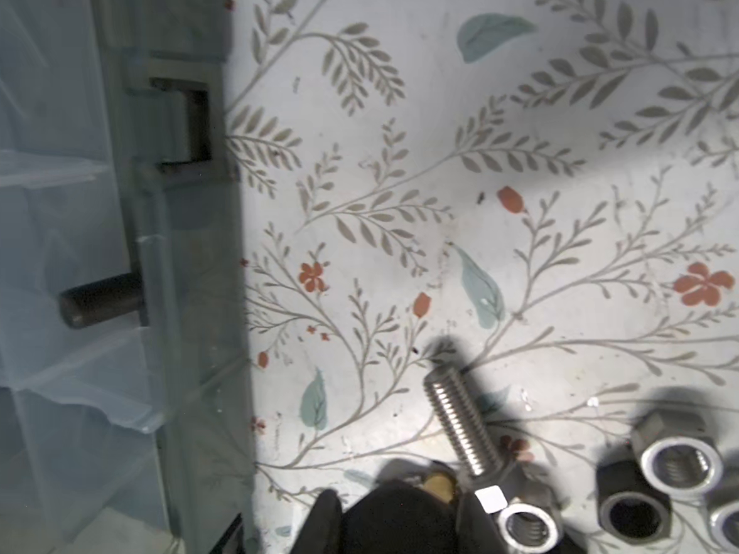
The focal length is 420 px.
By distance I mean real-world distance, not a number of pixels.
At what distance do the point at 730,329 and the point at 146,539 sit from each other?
29.6 centimetres

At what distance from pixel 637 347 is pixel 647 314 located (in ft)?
0.038

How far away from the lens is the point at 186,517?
180 millimetres

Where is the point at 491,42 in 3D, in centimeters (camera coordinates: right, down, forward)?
(3.8, -6.8, 12.7)

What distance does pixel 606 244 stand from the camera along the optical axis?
0.131 m

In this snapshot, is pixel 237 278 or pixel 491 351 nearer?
pixel 491 351

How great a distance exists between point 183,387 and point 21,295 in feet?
0.224

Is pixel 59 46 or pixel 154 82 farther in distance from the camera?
pixel 59 46

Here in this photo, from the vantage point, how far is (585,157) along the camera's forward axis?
12.6 cm

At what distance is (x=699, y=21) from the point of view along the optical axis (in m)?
0.106

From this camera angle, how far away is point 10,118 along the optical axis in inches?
6.09

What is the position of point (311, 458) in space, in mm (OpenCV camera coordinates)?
(-28, 84, 213)

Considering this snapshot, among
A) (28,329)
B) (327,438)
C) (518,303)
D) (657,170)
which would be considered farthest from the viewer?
(327,438)

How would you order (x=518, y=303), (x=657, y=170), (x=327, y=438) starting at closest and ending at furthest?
(x=657, y=170)
(x=518, y=303)
(x=327, y=438)

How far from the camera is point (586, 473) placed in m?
0.159

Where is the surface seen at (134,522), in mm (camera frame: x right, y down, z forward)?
(-125, 124, 239)

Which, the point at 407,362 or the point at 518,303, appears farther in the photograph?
the point at 407,362

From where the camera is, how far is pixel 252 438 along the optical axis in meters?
0.220

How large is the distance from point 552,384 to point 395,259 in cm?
7.4

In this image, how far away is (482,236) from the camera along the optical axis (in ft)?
0.481

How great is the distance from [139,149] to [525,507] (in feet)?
0.582

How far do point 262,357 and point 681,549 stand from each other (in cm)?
18.8

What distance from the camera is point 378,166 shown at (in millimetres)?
153
